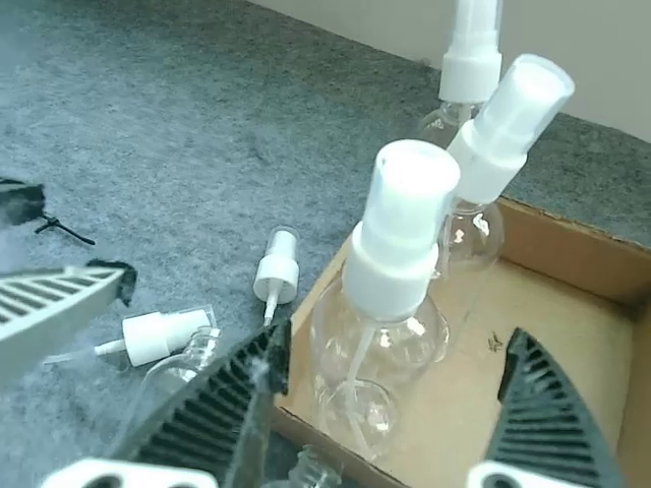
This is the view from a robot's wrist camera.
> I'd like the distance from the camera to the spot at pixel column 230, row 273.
approximately 257 mm
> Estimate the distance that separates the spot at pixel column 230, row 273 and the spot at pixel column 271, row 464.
approximately 104 mm
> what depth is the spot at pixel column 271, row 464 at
approximately 195 mm
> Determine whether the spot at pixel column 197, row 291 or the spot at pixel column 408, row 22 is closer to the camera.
the spot at pixel column 197, row 291
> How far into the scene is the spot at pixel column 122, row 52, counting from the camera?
approximately 411 mm
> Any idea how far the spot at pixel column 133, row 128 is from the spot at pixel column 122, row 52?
approximately 119 mm
